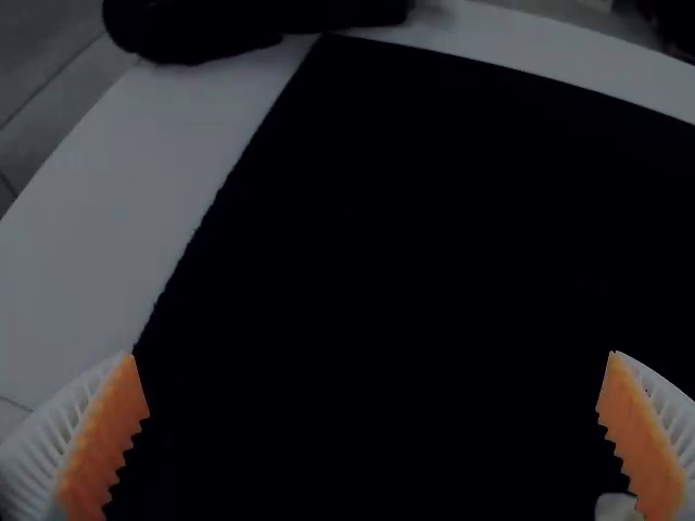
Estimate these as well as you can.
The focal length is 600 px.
<question>Distance of the spot at (38, 205) from the lens (millimeters)? Tell me briefly.</question>
<answer>Relative to the camera, the spot at (38, 205) sits at a depth of 452 mm.</answer>
<question>the camera and the spot at (48, 83) more than 3000 mm apart? Yes or no?</question>
<answer>No.</answer>
<question>Measured from the camera, is the spot at (163, 203) farther than the spot at (629, 40)? Yes or no?</question>
<answer>No.</answer>
<question>What's the depth of the spot at (162, 142) in this frame (millimeters)? Tell me briefly.</question>
<answer>The estimated depth of the spot at (162, 142) from the camera is 523 mm.</answer>
<question>How far is the spot at (629, 40) to the spot at (163, 203) (millimeters)? Tell me briefly.</question>
<answer>The 3D distance between the spot at (629, 40) and the spot at (163, 203) comes to 2909 mm.</answer>
